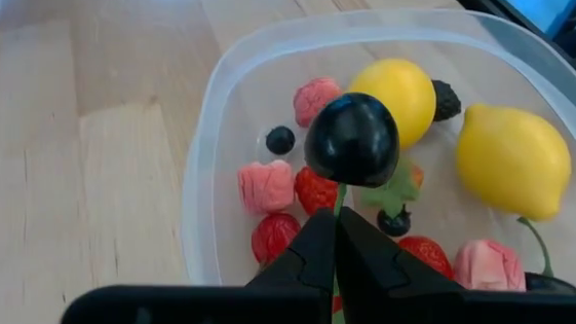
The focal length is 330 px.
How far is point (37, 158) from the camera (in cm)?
18.9
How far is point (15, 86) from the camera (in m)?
0.22
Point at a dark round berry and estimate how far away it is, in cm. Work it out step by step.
Position in the image: (281, 139)
Edges: (270, 150), (290, 131)
Size in pixels = √((290 - 270)² + (150 - 131)²) = 28 px
Real size ≈ 1.5 cm
Depth = focal length × real size / size in pixels = 330 × 1.5 / 28 = 17.7 cm
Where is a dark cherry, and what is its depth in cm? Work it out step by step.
Position in the image: (352, 140)
Edges: (311, 124), (399, 154)
Size in pixels = √((399 - 311)² + (154 - 124)²) = 93 px
Real size ≈ 2.8 cm
Depth = focal length × real size / size in pixels = 330 × 2.8 / 93 = 9.9 cm
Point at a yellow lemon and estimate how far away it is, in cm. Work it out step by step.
Position in the image: (513, 167)
Edges: (496, 207), (528, 113)
Size in pixels = √((528 - 496)² + (207 - 113)²) = 99 px
Real size ≈ 4.5 cm
Depth = focal length × real size / size in pixels = 330 × 4.5 / 99 = 15.0 cm
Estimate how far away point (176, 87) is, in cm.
21.9
